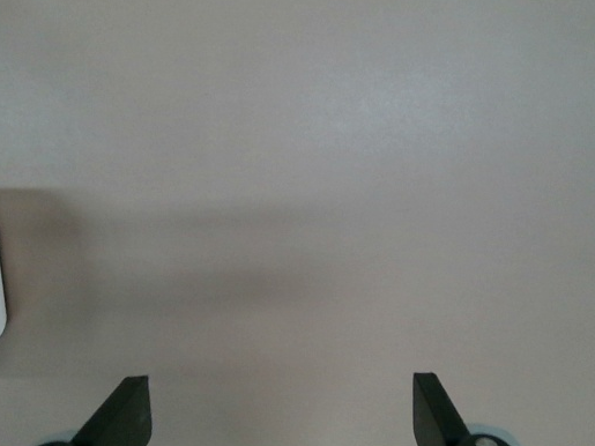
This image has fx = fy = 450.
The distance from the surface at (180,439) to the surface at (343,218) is 15.2 inches.
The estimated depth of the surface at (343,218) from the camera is 22.5 inches.
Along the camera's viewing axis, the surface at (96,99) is 22.2 inches out.
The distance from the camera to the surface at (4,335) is 24.3 inches.
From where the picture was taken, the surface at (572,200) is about 21.8 inches away.
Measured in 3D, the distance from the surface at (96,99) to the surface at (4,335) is 13.6 inches.
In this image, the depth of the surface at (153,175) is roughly 22.7 inches.
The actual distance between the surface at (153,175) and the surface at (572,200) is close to 21.1 inches.
